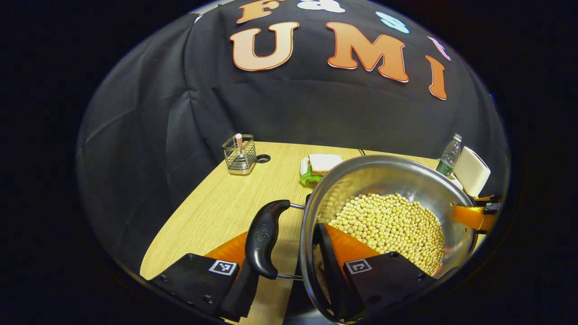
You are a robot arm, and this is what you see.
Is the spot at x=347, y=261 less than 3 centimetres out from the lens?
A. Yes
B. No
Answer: B.
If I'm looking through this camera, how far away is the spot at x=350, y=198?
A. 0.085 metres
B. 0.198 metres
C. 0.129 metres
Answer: B.
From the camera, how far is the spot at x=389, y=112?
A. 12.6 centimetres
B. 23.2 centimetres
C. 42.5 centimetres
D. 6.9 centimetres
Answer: C.
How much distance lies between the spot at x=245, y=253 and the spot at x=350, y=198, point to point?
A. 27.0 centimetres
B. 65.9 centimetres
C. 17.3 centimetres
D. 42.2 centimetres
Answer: C.
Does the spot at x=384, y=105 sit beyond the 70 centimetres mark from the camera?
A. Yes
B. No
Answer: B.
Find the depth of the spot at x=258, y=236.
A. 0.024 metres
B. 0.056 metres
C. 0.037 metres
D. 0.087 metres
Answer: D.
